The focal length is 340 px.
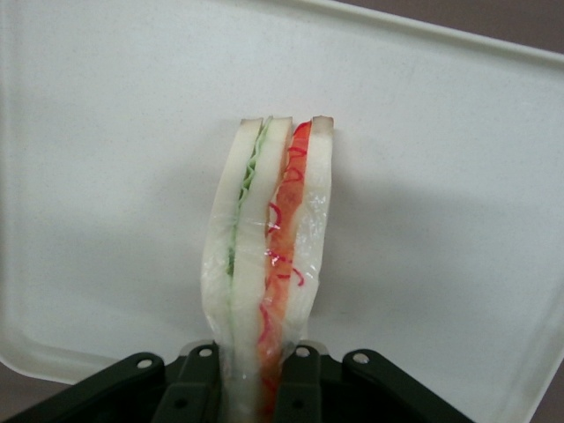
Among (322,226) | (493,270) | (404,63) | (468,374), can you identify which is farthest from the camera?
(468,374)

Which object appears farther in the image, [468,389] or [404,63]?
[468,389]

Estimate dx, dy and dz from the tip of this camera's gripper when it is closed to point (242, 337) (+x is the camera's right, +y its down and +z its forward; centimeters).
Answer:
(-0.3, -0.7, -3.7)

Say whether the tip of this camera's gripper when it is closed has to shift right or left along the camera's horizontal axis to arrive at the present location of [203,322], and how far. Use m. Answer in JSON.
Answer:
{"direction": "left", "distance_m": 0.044}

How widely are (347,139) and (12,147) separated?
0.649 ft

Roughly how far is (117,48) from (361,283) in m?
0.20

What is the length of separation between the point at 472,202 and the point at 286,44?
141mm

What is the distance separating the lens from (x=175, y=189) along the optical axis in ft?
0.68

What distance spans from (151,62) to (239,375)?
16.7 cm

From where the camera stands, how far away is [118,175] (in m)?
0.21

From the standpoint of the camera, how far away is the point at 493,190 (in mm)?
202

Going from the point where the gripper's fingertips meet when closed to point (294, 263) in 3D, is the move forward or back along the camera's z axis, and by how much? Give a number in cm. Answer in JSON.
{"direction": "back", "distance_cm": 2.9}

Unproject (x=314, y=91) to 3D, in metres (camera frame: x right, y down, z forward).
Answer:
(0.017, -0.069, 0.189)

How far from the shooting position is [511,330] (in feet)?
0.75

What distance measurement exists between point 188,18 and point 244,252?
0.13 meters

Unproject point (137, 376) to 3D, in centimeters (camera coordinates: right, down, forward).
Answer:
(-4.6, 5.0, 10.6)

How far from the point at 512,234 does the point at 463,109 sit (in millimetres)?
84

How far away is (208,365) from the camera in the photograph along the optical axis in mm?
113

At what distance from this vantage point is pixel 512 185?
20.1cm

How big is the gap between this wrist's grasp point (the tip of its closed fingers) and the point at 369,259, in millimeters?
88

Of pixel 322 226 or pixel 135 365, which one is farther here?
pixel 322 226

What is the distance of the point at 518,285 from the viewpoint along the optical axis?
8.59 inches

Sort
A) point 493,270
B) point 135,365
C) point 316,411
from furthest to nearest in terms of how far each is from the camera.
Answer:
point 493,270 → point 135,365 → point 316,411

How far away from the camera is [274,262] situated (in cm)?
13.4

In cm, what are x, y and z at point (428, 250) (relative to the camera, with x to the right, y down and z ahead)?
(9.0, 2.2, 21.4)

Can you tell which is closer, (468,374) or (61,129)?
(61,129)

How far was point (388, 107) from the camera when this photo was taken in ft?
0.62
